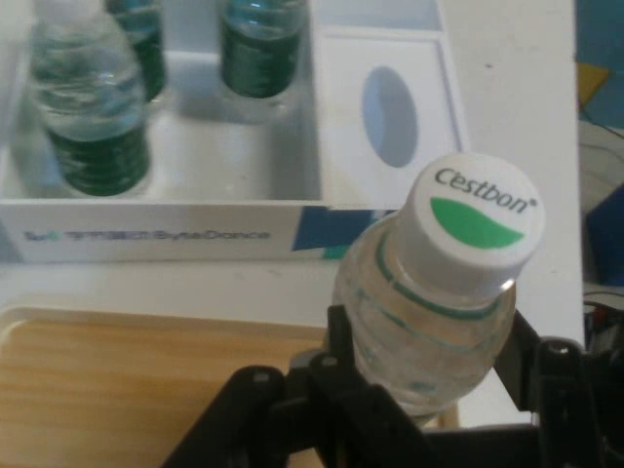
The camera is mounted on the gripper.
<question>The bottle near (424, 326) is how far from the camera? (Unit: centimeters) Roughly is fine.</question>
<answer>15 cm from the camera.</answer>
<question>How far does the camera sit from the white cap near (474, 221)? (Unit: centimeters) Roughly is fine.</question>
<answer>It's 13 cm away.</answer>
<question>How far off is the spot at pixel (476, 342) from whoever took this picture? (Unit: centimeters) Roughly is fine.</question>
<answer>15 cm, roughly.</answer>
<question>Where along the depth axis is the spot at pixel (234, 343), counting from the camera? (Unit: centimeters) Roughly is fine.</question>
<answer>The spot at pixel (234, 343) sits about 39 cm away.</answer>
